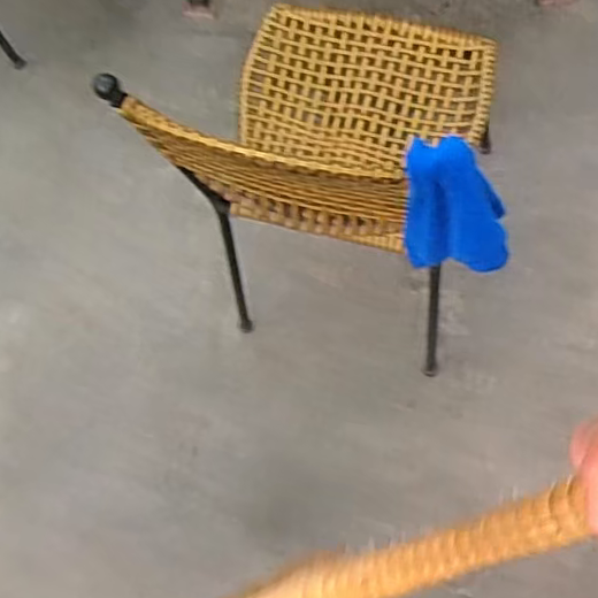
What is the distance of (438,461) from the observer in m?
1.075

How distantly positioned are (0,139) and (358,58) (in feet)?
2.752

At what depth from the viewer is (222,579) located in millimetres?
1071

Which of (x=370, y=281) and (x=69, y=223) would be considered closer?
(x=370, y=281)

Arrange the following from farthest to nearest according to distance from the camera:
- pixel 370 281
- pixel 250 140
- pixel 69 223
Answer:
pixel 69 223, pixel 370 281, pixel 250 140

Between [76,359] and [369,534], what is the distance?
1.855ft

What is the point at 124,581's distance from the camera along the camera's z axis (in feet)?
3.615

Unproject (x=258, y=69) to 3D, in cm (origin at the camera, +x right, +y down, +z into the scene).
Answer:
(-5.1, -31.9, 100.5)

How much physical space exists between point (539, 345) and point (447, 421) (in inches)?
7.64

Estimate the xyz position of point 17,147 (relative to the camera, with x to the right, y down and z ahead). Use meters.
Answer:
(-0.541, -0.299, 1.487)

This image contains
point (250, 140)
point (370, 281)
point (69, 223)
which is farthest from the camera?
point (69, 223)

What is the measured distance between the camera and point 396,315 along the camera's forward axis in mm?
1179

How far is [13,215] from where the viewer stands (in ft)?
4.468

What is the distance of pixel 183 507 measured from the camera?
1125 mm

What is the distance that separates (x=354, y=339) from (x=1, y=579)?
63.2cm

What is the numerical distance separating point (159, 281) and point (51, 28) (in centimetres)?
65.5

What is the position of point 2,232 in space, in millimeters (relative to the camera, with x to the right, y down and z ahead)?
(-517, -120, 1355)

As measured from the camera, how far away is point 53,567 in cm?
112.7

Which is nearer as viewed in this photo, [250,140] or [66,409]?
[250,140]

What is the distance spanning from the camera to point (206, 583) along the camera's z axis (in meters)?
1.072

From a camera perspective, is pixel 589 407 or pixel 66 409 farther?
pixel 66 409

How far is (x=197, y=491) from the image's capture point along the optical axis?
113.0 centimetres

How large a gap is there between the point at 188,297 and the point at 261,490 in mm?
349
